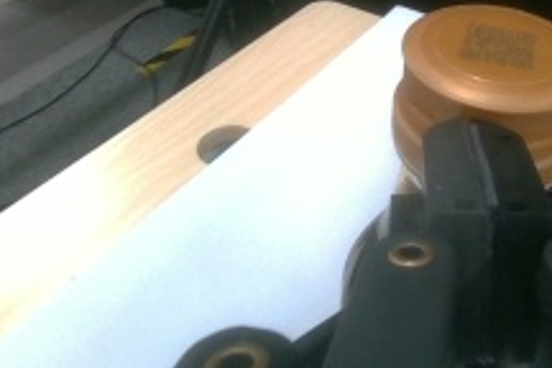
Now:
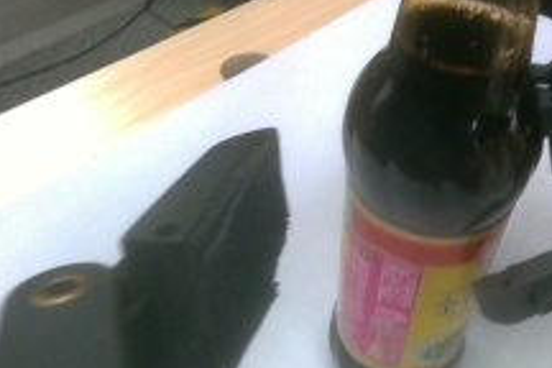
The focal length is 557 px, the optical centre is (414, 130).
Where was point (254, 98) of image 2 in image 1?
[239, 182]
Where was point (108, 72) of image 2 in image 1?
[82, 168]
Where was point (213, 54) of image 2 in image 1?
[190, 132]
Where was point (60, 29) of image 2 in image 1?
[25, 79]
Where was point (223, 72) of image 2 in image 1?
[202, 154]
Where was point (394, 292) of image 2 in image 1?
out of view
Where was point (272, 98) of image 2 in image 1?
[258, 180]
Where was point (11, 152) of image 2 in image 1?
out of view
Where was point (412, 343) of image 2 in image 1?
out of view
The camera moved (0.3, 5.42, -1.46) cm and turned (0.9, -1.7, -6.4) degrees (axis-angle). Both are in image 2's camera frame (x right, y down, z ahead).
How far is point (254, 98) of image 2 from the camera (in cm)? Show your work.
In image 1: (239, 182)
Lens distortion: small
Corrected for the turn = (239, 182) rotated by (-0.9, 1.7, 6.4) degrees = (252, 172)
Parallax in y = 172 - 98 = 74 px
Pixels from centre = 172 - 130 = 42 px
Depth = (focal length · move down - pixels from centre · move ahead) / parallax = (557 · 5.42 - 42 · (-1.46)) / 74 = (3018.94 - (-61.32)) / 74 = 3080.26 / 74 = 41.6 cm
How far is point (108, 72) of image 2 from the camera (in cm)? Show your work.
In image 1: (82, 168)
Lens distortion: small
Corrected for the turn = (82, 168) rotated by (-0.9, 1.7, 6.4) degrees = (101, 140)
Parallax in y = 140 - 72 = 68 px
Pixels from centre = 140 - 130 = 10 px
Depth = (focal length · move down - pixels from centre · move ahead) / parallax = (557 · 5.42 - 10 · (-1.46)) / 68 = (3018.94 - (-14.6)) / 68 = 3033.54 / 68 = 44.6 cm
